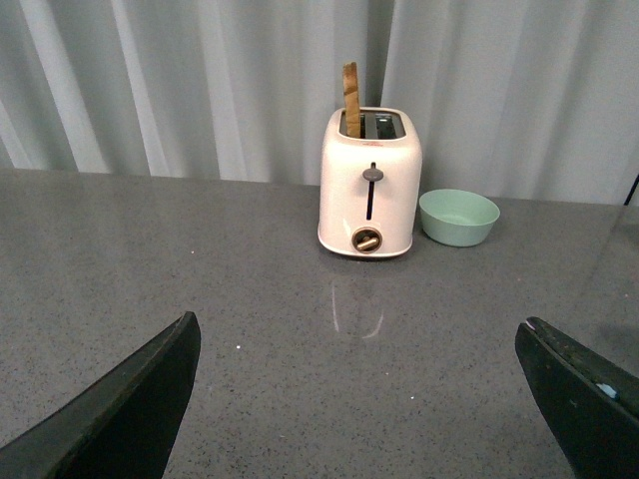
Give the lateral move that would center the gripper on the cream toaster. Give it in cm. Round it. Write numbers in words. Right: five centimetres
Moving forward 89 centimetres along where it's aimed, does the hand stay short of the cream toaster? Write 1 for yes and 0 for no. 0
